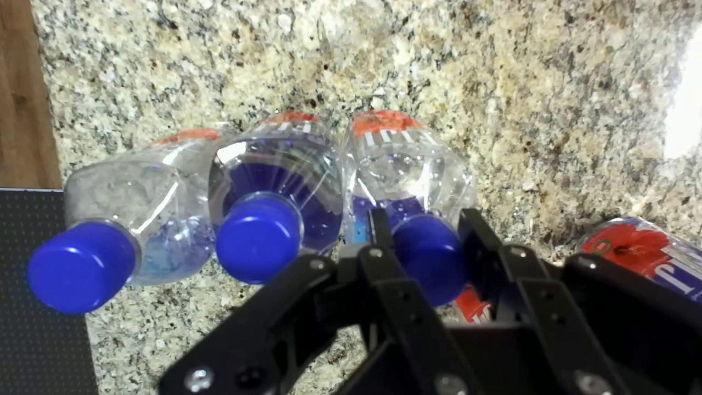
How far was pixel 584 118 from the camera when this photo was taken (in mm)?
319

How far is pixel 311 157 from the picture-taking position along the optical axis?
7.12 inches

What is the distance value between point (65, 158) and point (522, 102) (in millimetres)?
355

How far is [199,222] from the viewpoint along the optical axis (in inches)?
7.41

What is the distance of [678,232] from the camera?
1.162 ft

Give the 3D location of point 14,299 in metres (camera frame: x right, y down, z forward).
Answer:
(-1.077, 0.320, 1.279)

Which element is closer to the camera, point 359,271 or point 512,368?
point 512,368

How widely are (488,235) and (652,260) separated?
0.212 m

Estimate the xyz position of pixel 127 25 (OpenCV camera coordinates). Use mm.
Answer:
(-159, -122, 283)

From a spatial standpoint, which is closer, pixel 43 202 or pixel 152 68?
pixel 152 68

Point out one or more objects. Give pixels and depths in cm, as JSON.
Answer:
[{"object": "blue cap", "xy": [430, 258], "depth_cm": 14.6}, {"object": "granite counter", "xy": [526, 109], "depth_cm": 31.5}, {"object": "red flower label", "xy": [652, 249], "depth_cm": 28.8}]

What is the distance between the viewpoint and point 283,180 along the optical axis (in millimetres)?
166

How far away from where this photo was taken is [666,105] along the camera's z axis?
1.047 ft

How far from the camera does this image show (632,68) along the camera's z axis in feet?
1.014

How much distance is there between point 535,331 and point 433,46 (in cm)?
25.4

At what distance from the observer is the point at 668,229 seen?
0.353 metres

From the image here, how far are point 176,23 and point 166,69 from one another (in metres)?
0.033

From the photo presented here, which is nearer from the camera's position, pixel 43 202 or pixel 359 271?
pixel 359 271
